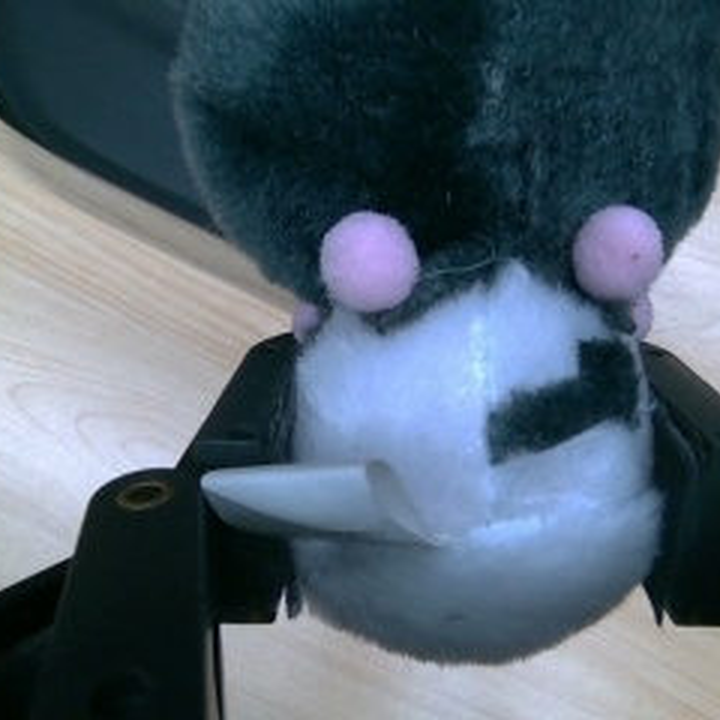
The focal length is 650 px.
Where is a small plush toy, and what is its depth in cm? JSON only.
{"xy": [451, 154], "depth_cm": 7.0}
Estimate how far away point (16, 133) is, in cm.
27.2
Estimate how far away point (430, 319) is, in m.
0.074
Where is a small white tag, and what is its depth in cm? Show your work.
Location: (292, 502)
Edges: (204, 491), (411, 504)
Size in the image = sqrt((411 - 204)**2 + (504 - 491)**2) = 207 px
Actual size ~ 2.4 cm
Distance from the camera = focal length * actual size / size in the image = 650 * 2.4 / 207 = 7.5 cm
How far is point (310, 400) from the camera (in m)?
0.083
